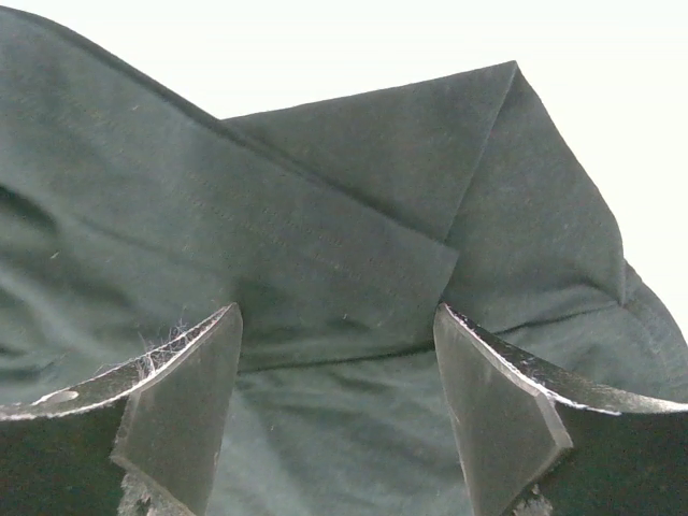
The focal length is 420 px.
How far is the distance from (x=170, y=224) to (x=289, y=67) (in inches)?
2.58

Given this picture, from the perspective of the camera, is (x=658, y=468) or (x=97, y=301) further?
(x=97, y=301)

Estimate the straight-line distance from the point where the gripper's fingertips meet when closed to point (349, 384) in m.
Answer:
0.03

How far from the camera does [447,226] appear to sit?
0.470 feet

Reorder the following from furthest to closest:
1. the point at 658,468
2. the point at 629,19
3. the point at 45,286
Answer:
the point at 45,286 > the point at 629,19 > the point at 658,468

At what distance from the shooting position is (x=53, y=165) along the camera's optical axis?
13.9 centimetres

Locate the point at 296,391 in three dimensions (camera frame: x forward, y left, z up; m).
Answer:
(0.166, 0.018, -0.052)

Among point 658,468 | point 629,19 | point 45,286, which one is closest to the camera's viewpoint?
point 658,468

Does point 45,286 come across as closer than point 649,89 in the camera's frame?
No

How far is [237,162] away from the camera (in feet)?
0.45

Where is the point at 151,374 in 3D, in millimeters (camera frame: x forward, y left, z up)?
(87, 40, -24)

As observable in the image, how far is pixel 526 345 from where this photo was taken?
0.511ft

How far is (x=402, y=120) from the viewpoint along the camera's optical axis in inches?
5.21

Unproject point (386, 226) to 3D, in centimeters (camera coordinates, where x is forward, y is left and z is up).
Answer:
(14.2, -1.5, 1.1)

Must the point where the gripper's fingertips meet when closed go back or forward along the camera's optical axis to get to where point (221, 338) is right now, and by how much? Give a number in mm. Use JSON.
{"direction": "back", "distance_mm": 25}

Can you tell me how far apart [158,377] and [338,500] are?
129 millimetres

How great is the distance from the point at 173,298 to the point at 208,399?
0.05 meters

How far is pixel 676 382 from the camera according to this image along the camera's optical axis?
16.2 cm

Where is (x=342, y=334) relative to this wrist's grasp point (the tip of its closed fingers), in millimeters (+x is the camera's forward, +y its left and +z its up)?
(5, -2, -7)

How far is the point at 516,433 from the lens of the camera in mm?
79

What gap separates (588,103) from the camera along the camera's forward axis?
13.1 cm

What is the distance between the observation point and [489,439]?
0.09 metres

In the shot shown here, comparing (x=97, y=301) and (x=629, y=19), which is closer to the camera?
(x=629, y=19)

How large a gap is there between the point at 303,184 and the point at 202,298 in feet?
0.18

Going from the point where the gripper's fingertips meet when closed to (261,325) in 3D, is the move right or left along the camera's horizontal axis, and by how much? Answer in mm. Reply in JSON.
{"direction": "left", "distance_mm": 27}

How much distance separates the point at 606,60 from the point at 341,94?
8.2cm
